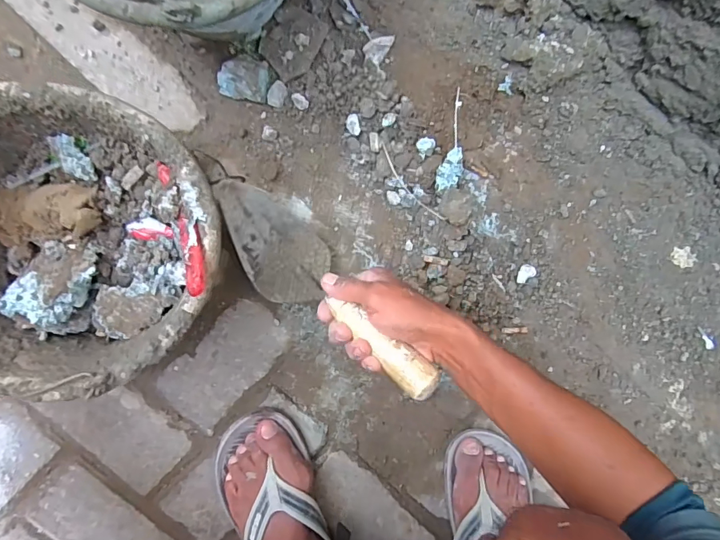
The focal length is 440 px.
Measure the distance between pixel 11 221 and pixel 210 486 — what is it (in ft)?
1.17

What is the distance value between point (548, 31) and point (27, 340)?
615 millimetres

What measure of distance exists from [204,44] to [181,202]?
0.850ft

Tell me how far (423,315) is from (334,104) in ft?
0.92

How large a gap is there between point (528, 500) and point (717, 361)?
31.9cm

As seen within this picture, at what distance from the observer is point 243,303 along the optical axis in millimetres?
528

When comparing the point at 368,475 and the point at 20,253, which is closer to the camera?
the point at 20,253

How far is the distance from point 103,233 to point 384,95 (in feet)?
1.06

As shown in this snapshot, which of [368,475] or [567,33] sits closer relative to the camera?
[567,33]

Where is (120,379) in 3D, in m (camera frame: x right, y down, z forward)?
(-0.189, 0.087, 0.353)

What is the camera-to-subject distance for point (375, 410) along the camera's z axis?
21.77 inches

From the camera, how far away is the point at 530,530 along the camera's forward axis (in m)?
0.21

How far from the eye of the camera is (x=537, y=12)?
48.6 cm

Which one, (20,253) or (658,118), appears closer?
(20,253)

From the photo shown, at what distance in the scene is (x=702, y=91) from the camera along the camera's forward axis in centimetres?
44.2

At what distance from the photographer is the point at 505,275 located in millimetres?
548

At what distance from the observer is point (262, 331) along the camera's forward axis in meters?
0.53

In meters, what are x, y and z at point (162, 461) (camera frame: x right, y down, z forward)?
(-0.235, 0.229, 0.527)

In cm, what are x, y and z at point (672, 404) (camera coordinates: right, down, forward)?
(41.8, 18.0, 56.4)

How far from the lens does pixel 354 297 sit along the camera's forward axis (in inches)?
15.96

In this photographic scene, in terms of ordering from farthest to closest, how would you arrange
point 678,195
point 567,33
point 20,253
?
point 678,195 > point 567,33 > point 20,253

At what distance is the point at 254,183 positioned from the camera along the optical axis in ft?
1.70

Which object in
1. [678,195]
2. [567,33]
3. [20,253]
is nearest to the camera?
[20,253]
